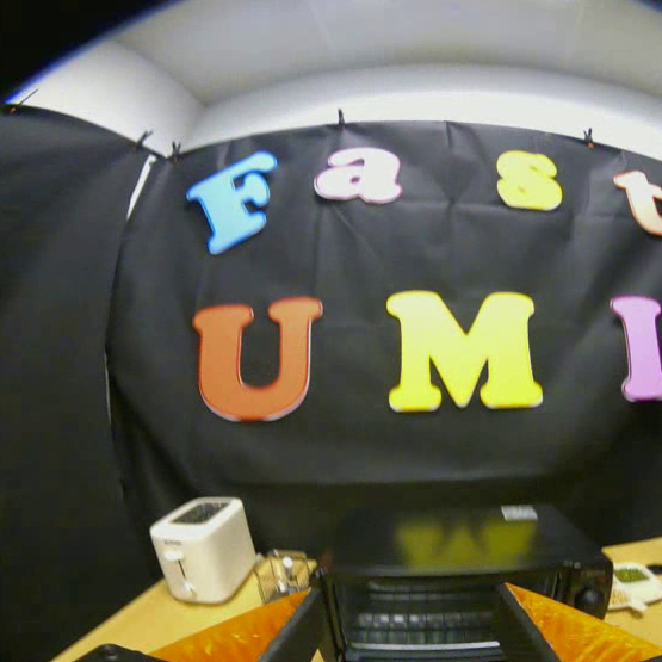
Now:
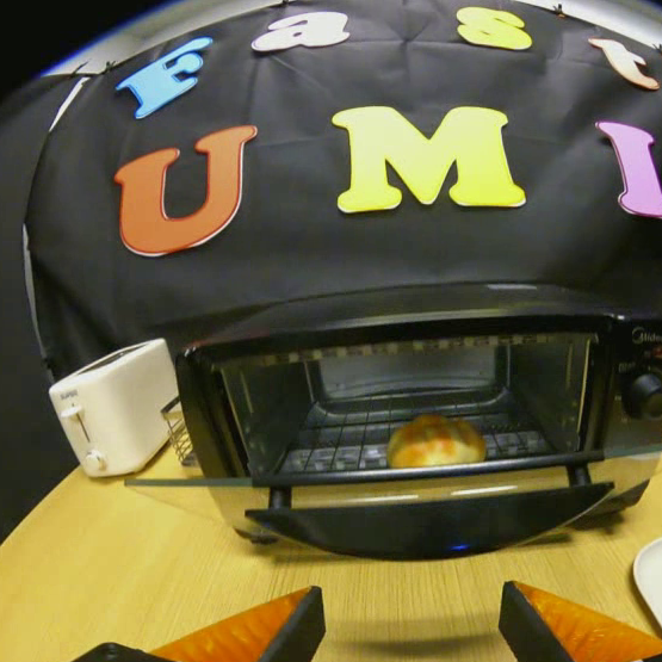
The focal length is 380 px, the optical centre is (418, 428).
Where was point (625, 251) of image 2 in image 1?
[625, 434]
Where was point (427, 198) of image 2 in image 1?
[462, 400]
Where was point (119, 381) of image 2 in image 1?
[216, 539]
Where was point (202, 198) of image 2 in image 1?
[274, 373]
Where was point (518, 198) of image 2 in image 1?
[536, 397]
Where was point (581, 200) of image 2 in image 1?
[590, 391]
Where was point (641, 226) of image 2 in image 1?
[640, 408]
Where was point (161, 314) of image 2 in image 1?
[234, 473]
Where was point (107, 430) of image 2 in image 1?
[202, 572]
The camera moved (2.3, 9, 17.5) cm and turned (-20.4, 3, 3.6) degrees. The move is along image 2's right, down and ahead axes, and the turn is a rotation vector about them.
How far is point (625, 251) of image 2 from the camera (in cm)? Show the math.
Match in image 1: (625, 434)
Lens distortion: too large to triangulate
Depth by eye ≈ 55.8 cm
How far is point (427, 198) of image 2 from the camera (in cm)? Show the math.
Match in image 1: (462, 400)
Lens distortion: too large to triangulate
Depth by eye ≈ 50.2 cm
